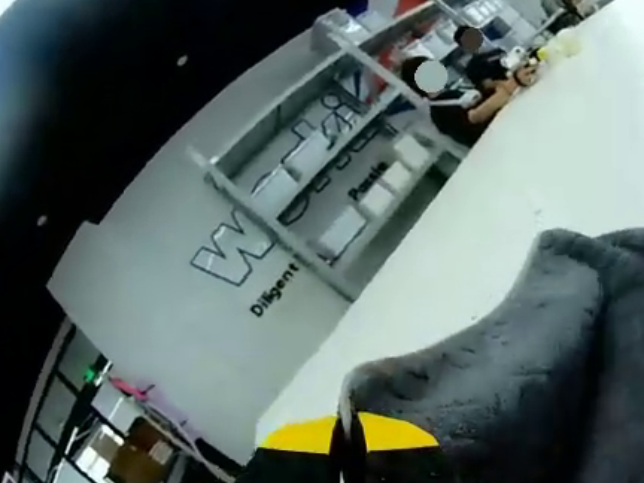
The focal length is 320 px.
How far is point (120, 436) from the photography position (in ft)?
7.72

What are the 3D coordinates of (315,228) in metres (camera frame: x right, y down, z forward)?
(-0.056, -0.105, 2.608)

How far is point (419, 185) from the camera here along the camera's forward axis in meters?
2.69

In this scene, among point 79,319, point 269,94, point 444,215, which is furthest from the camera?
point 269,94

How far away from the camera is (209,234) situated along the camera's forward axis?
8.080 feet

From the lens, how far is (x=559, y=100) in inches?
24.07

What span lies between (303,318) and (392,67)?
258.3cm

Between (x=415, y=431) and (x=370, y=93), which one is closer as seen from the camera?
(x=415, y=431)

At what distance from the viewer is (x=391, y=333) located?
22.49 inches

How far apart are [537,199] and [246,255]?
228.4 centimetres

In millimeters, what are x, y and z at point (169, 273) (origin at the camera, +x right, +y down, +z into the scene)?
(-1230, 228, 2319)

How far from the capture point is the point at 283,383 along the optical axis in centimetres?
232.5

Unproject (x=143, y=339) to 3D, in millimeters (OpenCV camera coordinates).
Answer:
(-1412, 718, 2105)

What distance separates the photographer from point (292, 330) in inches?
96.80

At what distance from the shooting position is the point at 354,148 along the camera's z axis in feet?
9.10

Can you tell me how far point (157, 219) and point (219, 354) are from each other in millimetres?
1212

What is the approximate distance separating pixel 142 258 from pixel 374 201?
1.89 metres

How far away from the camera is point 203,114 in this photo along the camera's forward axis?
2598 mm

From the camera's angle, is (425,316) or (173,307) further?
(173,307)

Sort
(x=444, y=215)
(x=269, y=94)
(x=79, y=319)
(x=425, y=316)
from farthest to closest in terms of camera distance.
(x=269, y=94), (x=79, y=319), (x=444, y=215), (x=425, y=316)

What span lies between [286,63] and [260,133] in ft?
3.53

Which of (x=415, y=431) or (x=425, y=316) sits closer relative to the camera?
(x=415, y=431)

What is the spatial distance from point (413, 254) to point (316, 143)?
1803 mm
